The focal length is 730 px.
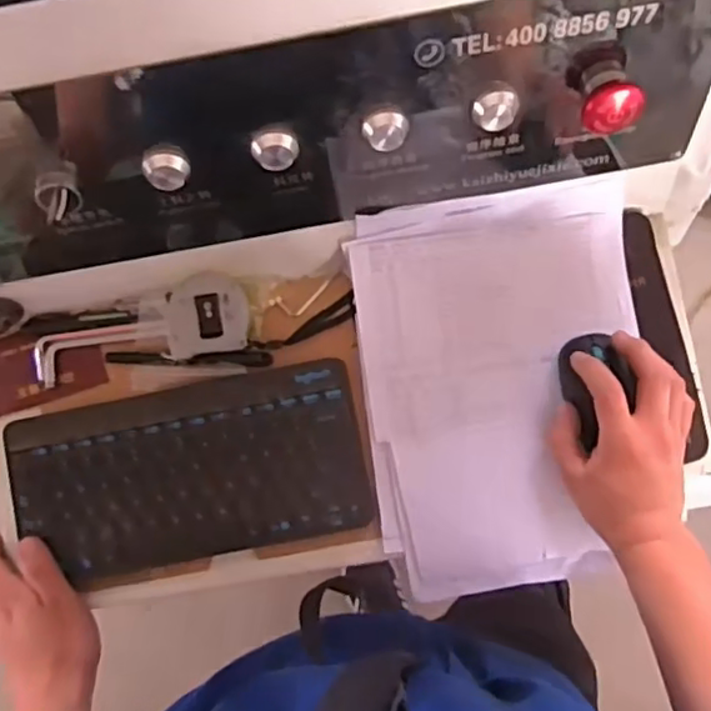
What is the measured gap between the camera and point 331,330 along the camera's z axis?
60.7cm

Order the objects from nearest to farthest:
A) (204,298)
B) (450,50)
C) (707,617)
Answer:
(450,50), (707,617), (204,298)

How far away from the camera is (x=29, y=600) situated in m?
0.552

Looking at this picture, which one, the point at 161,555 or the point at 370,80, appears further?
the point at 161,555

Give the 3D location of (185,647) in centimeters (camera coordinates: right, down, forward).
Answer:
(-32.5, 55.9, 138.7)

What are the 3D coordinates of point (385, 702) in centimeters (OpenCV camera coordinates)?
(1.6, 18.8, 38.9)

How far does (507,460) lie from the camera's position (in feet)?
1.908

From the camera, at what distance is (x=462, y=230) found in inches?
22.64

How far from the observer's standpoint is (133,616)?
1.378 meters

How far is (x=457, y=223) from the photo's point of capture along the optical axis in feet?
1.882

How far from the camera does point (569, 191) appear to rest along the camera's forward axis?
570 mm

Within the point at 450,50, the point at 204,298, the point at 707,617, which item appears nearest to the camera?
the point at 450,50

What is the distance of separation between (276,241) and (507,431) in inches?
9.71

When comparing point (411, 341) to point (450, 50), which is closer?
point (450, 50)

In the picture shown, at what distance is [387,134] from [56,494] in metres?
0.383

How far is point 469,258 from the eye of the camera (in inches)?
22.79

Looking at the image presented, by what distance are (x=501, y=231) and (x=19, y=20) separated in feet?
1.167

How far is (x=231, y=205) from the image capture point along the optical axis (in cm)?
66.0

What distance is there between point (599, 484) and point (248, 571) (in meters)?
0.286

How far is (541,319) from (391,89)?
9.00 inches

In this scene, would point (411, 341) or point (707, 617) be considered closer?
point (707, 617)

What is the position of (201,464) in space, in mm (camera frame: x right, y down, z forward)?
(-122, 86, 578)

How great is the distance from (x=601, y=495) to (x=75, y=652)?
1.340 feet
